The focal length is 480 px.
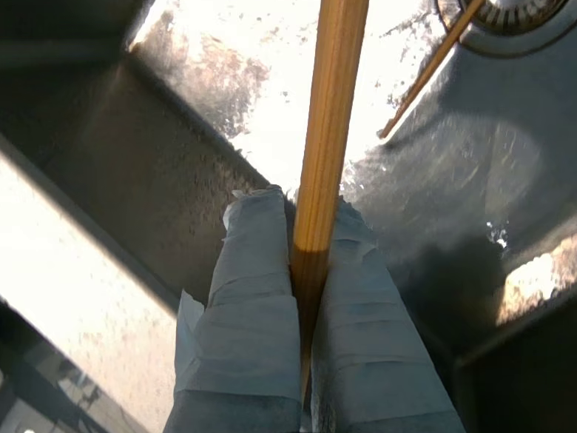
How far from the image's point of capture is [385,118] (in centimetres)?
43.8

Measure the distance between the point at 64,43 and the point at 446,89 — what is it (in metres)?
0.32

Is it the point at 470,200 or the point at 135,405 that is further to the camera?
the point at 470,200

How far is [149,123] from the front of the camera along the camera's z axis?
1.337 feet

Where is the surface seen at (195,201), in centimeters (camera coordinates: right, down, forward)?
(-7.6, -1.2, 38.0)

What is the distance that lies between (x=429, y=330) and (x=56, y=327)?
0.34 metres

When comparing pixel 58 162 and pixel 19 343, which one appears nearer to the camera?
pixel 58 162

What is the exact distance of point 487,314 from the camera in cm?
46.6

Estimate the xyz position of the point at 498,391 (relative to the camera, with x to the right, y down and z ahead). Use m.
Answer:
(0.183, 0.154, 0.425)

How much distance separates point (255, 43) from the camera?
0.44 m

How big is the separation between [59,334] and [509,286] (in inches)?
15.27

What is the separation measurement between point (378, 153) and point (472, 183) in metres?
0.09

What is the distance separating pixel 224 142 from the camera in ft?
1.51

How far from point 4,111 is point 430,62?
0.33 meters

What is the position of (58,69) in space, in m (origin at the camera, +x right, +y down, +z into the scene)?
(-0.185, -0.118, 0.371)

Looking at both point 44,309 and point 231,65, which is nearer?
point 44,309

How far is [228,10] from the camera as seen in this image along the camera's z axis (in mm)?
434

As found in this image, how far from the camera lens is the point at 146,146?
38.4 cm

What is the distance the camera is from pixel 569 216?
427mm

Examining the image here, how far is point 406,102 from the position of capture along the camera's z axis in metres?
0.43

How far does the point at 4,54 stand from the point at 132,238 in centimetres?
16.5
